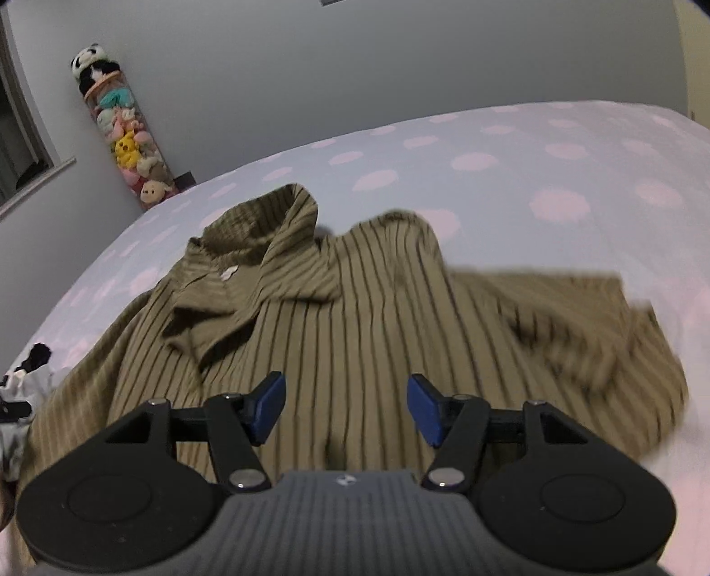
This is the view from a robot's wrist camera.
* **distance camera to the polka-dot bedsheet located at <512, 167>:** 37.7 cm
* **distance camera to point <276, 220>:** 37.2 cm
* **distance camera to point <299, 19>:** 107.3 cm
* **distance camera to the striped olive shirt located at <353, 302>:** 26.3 cm
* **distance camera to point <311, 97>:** 132.1 cm
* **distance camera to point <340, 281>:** 29.1 cm
